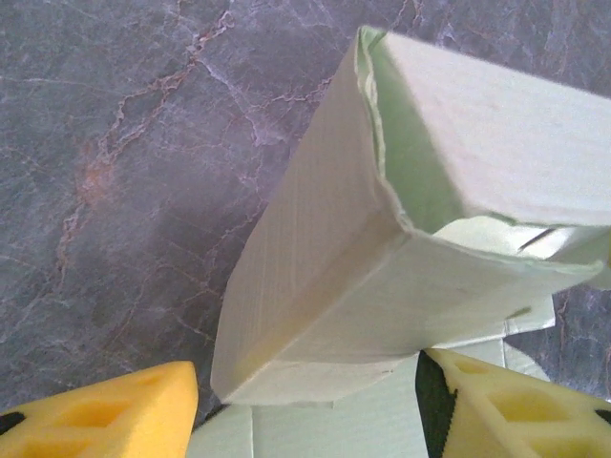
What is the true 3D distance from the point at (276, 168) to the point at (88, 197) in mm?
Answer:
70 mm
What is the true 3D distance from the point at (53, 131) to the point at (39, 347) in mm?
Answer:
66 mm
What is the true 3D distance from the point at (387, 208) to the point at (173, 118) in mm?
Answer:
111 mm
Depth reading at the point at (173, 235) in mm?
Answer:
132 mm
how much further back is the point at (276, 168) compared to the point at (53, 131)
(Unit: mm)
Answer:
38 mm
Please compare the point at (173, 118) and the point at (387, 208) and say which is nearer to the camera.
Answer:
the point at (387, 208)
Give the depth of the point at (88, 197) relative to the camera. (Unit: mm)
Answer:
120 mm
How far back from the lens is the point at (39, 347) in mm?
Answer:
109 mm
